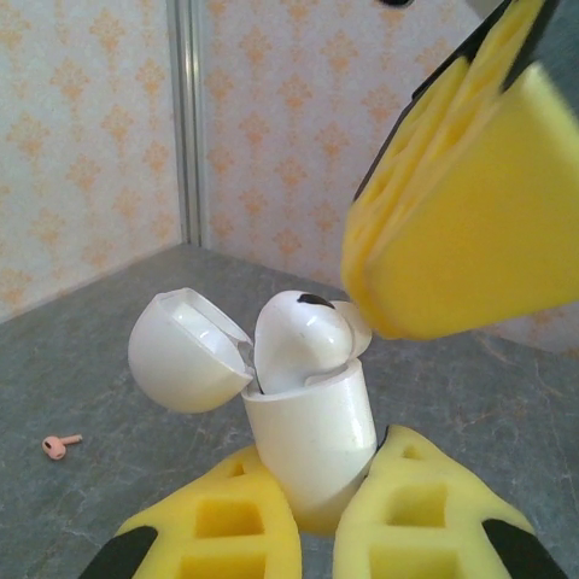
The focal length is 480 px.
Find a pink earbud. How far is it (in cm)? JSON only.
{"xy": [53, 445], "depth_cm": 42.6}
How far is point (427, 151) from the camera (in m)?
0.085
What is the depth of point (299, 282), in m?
0.775
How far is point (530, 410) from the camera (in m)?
0.533
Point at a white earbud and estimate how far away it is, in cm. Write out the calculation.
Location: (305, 337)
Endpoints: (287, 291), (321, 376)
Span in pixels = sqrt((321 - 287)^2 + (376 - 291)^2) = 92 px
Physical span: about 1.5 cm
Distance = focal length * physical span / span in pixels = 480 * 1.5 / 92 = 7.8 cm
